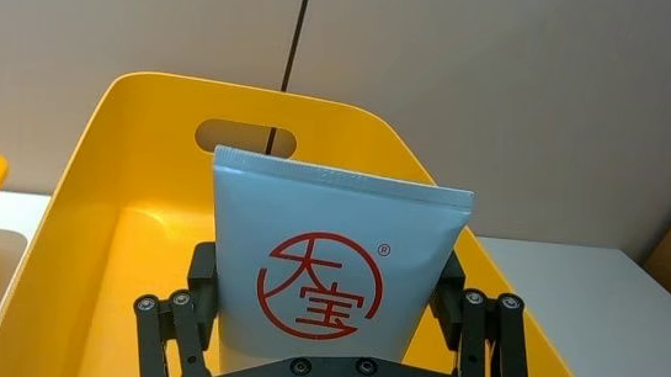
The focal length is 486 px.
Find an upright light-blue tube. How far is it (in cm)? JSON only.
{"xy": [340, 222], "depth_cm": 14.3}
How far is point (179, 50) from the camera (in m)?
0.346
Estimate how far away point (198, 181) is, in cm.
38.8
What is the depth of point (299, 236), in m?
0.145
